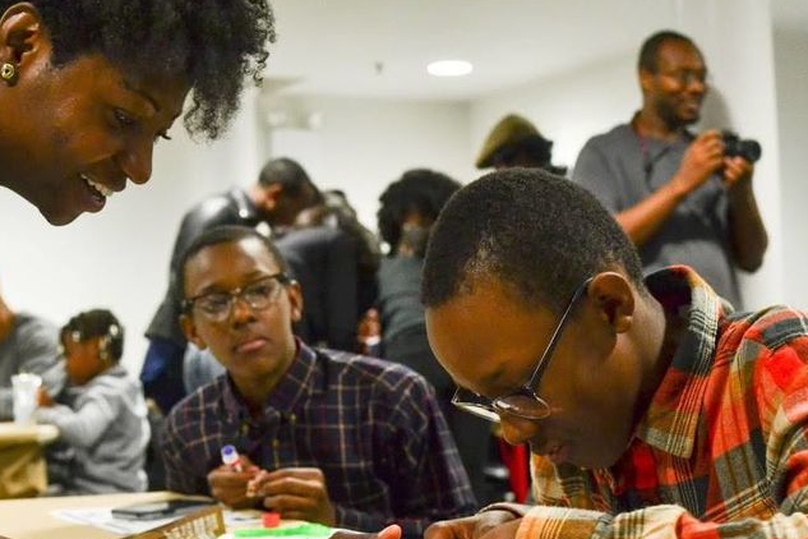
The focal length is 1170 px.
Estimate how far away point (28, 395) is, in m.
3.984
